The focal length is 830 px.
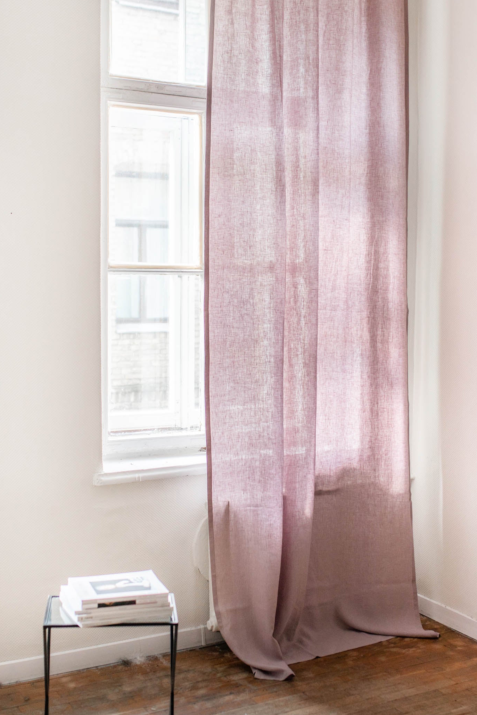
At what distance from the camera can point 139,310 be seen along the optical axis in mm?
3081

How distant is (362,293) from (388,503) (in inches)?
31.4

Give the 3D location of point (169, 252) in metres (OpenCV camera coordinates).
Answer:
(-0.26, -0.39, 3.12)

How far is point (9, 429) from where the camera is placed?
8.73 ft

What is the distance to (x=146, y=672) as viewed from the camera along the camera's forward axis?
2.80 metres

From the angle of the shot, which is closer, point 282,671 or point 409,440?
point 282,671

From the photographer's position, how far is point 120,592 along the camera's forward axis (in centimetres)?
216

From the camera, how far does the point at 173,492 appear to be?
294 centimetres

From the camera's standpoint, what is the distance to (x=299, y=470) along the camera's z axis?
2.92 meters

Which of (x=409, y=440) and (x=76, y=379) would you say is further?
(x=409, y=440)

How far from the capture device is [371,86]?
301cm

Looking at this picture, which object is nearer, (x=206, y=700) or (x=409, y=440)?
(x=206, y=700)

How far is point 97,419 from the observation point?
278 centimetres

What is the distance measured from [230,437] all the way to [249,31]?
138 centimetres

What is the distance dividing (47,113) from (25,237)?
40 centimetres

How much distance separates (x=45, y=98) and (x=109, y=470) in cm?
124

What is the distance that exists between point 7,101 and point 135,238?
27.2 inches

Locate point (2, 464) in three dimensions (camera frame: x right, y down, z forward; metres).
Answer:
(-0.75, 0.34, 2.66)

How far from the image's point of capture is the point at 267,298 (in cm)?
285

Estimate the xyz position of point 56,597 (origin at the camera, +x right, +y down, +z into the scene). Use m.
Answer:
(-0.50, 0.65, 2.29)

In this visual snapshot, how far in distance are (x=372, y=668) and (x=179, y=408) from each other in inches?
45.1
